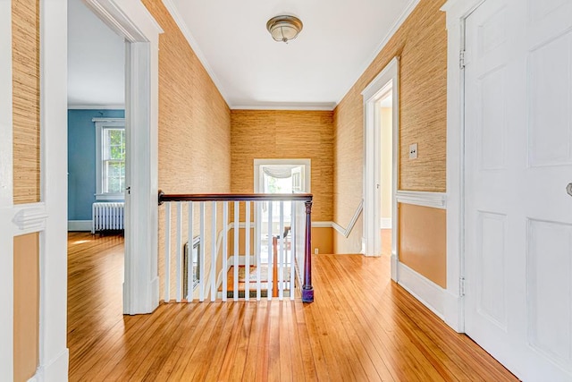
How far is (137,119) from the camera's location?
82.9 inches

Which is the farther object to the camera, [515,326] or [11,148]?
[515,326]

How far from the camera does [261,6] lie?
8.27 feet

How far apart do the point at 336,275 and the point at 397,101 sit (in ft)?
6.32

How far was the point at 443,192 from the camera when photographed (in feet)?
6.86

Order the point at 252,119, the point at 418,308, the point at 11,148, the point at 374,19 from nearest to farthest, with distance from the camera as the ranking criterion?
the point at 11,148
the point at 418,308
the point at 374,19
the point at 252,119

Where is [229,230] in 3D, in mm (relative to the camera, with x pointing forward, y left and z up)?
(5699, 1124, -779)

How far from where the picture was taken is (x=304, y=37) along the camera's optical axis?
3.07 metres

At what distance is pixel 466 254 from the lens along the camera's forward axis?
1.87 meters

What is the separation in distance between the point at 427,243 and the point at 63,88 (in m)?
2.55

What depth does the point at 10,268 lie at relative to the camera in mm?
1058

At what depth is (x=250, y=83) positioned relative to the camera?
4.62 m

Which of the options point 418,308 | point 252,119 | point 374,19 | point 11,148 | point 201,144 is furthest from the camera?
point 252,119

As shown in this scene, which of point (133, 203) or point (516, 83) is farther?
point (133, 203)

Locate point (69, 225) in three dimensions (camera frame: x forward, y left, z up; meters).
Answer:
(6.24, 4.70, -0.76)

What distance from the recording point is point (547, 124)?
1.33 meters

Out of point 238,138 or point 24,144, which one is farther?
point 238,138

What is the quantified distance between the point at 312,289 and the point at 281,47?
8.70ft

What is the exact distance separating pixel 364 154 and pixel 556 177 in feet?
9.03

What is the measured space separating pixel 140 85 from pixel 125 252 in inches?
48.7

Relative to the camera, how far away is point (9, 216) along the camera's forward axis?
105 cm

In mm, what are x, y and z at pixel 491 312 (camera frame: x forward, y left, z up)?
(1677, -1195, -708)

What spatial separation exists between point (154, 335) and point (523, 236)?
2.20 metres
